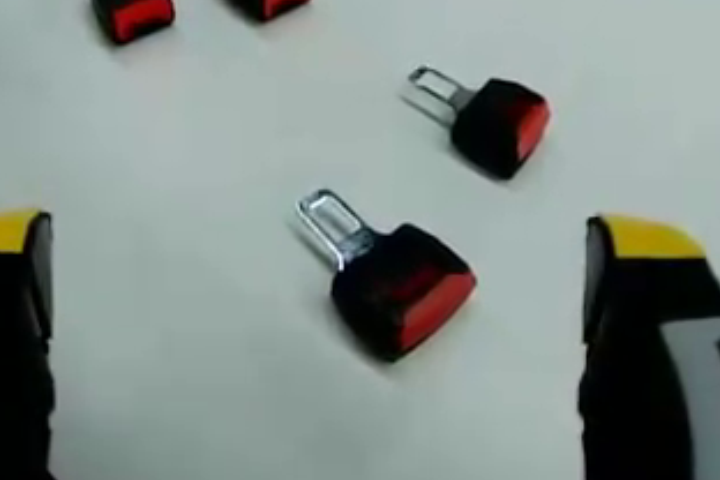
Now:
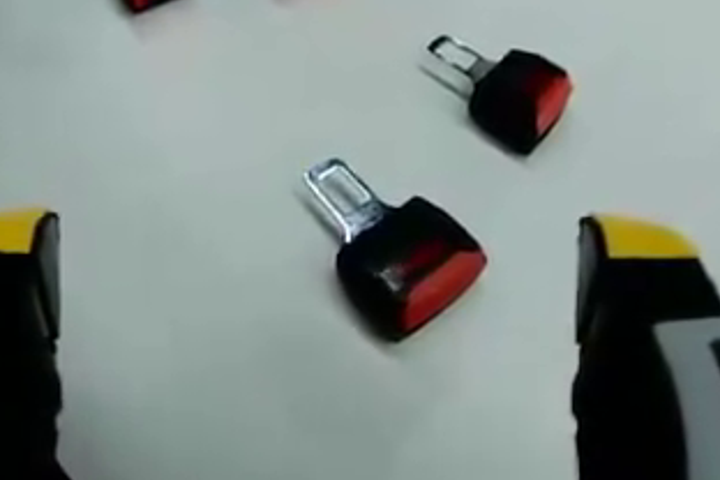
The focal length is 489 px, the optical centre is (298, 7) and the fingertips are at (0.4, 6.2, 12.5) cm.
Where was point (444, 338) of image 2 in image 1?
[437, 357]
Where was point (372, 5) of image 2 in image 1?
[352, 35]
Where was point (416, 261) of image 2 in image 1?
[409, 285]
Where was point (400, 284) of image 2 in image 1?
[394, 308]
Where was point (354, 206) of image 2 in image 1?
[345, 235]
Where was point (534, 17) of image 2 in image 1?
[510, 43]
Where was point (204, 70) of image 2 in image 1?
[189, 101]
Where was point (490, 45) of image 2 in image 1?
[469, 74]
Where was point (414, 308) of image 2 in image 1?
[409, 329]
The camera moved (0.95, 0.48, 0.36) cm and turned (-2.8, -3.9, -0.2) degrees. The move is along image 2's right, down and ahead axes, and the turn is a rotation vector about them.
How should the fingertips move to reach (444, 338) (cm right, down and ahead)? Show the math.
Match in image 1: (437, 357)
Lens distortion: too large to triangulate
Estimated depth: about 15.9 cm
Right of the camera: about 5.9 cm
Down from the camera: about 13.4 cm
From the fingertips = (right, down, depth) - fingertips = (5.9, 13.4, 15.9) - (0.4, 6.2, 12.5) = (5.5, 7.2, 3.4) cm
Between the fingers? no
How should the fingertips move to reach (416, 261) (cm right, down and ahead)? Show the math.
Match in image 1: (409, 285)
Lens distortion: large, but it has little effect on this depth
Without the rotation = (409, 285) rotated by (2.8, 3.9, 0.2) degrees = (440, 259)
Disparity in x = 440 - 416 = 24 px
Pixels from centre = 440 - 298 = 142 px
Depth = (focal length * move right - pixels from centre * move ahead) / disparity = (489 * 0.95 - 142 * 0.36) / 24 = (464.55 - 51.12) / 24 = 413.43 / 24 = 17.2 cm
Right of the camera: about 4.7 cm
Down from the camera: about 10.1 cm
From the fingertips = (right, down, depth) - fingertips = (4.7, 10.1, 17.2) - (0.4, 6.2, 12.5) = (4.3, 3.9, 4.7) cm
Between the fingers? no
